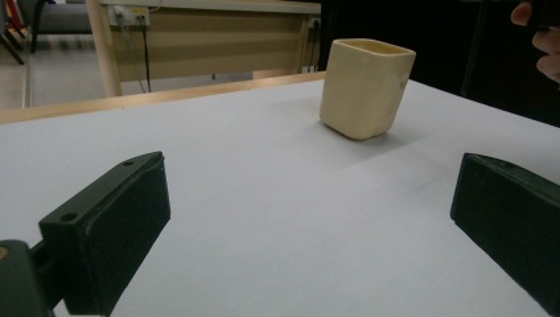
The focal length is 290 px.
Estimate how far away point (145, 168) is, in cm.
8.1
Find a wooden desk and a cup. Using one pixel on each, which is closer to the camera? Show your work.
Wooden desk: pixel (213, 32), depth ≈ 162.0 cm
Cup: pixel (366, 86), depth ≈ 33.2 cm
Compare the depths: 33.2 < 162.0
Closer to the camera: cup
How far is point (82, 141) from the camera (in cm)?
30.6
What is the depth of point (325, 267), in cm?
20.6
